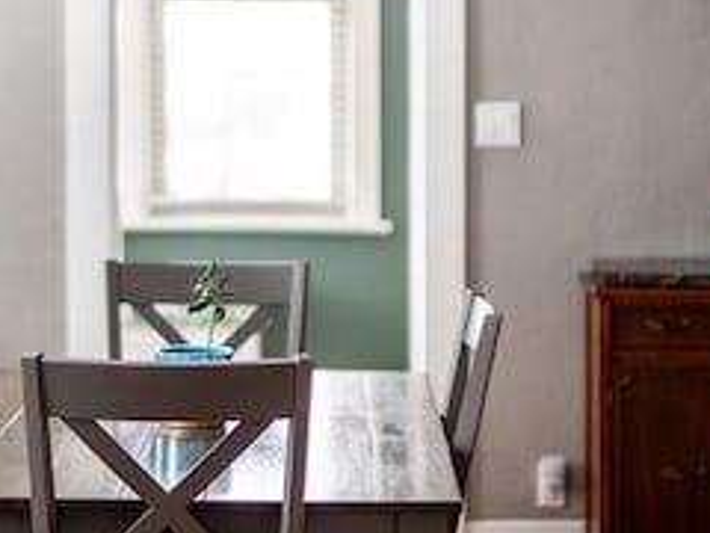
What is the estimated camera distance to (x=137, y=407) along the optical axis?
2.94 metres

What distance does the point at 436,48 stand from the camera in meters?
5.18

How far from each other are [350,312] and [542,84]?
176 cm

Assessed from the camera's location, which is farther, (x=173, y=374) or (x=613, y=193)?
(x=613, y=193)

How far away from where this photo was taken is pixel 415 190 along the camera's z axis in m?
5.31

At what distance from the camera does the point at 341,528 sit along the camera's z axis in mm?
3175

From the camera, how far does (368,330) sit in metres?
6.80

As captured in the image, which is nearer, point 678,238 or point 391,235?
point 678,238

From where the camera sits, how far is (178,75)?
6812 millimetres

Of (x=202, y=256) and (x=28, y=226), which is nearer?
(x=28, y=226)

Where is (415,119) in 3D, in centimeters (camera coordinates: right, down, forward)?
(16, -38, 527)

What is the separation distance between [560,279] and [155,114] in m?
1.99

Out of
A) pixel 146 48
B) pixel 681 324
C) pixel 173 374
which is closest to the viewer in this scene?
pixel 173 374

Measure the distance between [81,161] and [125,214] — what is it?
162 centimetres

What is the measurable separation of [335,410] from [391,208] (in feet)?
9.49

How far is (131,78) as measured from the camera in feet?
22.2

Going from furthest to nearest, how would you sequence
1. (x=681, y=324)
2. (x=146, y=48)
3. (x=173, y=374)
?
(x=146, y=48)
(x=681, y=324)
(x=173, y=374)

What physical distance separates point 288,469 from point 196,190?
153 inches

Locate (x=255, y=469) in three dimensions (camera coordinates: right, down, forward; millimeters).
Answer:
(-162, 329, 3383)

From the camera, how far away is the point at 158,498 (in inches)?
118

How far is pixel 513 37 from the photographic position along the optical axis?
17.1ft

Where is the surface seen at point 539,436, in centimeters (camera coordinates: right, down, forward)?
(47, 43, 532)

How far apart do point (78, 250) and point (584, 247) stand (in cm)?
128
